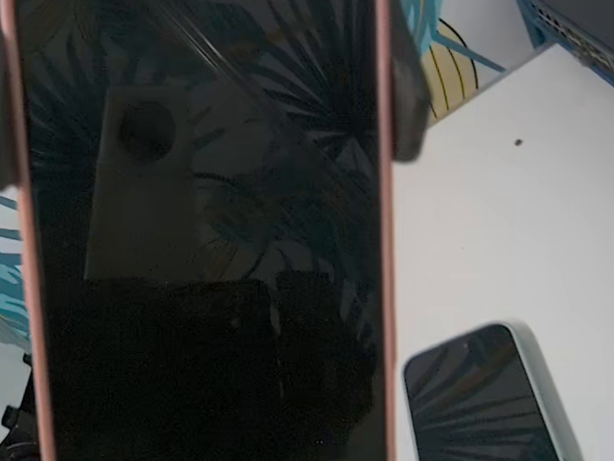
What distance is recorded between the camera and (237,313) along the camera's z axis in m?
0.12

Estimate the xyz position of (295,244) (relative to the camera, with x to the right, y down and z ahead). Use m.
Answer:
(-0.003, 0.002, 0.119)

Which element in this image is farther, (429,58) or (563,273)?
(429,58)

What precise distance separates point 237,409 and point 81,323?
0.04 metres

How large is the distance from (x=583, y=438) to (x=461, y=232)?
16.9 cm

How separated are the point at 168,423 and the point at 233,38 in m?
0.07

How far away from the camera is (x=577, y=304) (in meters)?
0.38

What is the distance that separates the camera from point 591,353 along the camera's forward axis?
13.99 inches

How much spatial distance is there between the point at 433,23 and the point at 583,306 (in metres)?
0.33

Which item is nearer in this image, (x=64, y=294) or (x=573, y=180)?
(x=64, y=294)

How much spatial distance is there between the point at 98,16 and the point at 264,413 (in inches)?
3.17

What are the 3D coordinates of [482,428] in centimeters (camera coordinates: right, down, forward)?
(9.1, 10.1, 34.9)

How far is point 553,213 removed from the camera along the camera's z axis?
43.0 cm

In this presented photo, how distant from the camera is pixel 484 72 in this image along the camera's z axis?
644 mm

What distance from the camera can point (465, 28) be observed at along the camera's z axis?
2.013ft

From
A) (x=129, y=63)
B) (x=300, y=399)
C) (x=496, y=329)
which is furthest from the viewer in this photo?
(x=496, y=329)

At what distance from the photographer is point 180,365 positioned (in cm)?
11.6

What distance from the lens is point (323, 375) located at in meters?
0.12

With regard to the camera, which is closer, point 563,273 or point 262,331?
point 262,331

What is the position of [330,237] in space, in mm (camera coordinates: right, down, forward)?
(3, 1, 121)

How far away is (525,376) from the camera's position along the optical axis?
354 millimetres

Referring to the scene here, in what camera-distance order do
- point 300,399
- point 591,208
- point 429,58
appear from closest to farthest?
point 300,399 < point 591,208 < point 429,58

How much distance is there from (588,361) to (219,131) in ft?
1.00
